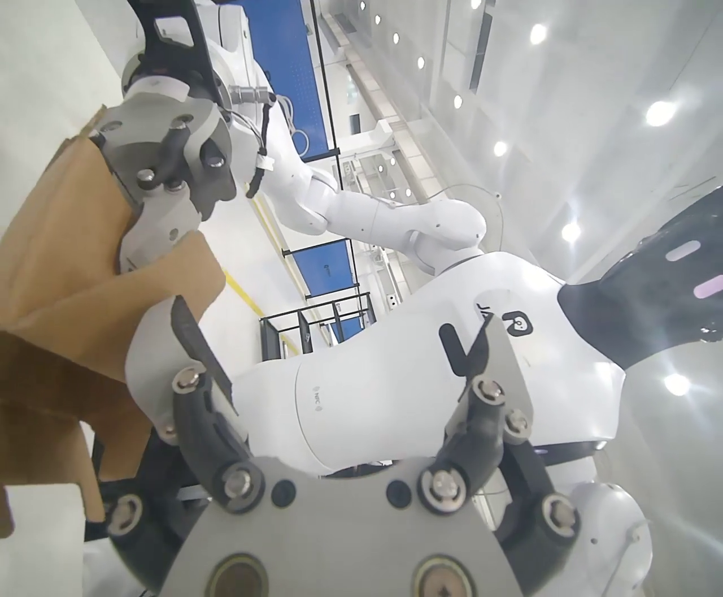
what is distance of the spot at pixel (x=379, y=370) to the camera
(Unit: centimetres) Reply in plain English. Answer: The camera is separated from the spot at pixel (x=379, y=370) by 40.6cm.
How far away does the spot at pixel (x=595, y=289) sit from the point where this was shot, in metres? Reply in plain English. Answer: Seen from the camera, the spot at pixel (x=595, y=289) lies at a depth of 0.352m.
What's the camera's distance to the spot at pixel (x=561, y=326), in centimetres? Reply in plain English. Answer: In this image, the depth of the spot at pixel (x=561, y=326) is roughly 31.8cm.
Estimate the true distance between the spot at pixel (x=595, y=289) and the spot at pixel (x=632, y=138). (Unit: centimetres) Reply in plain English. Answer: In the real scene, the spot at pixel (x=595, y=289) and the spot at pixel (x=632, y=138) are separated by 381.4cm, point to point.
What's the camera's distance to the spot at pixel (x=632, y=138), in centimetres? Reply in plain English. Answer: The z-distance from the camera to the spot at pixel (x=632, y=138) is 251.2cm.
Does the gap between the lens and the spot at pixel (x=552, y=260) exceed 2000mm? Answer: yes
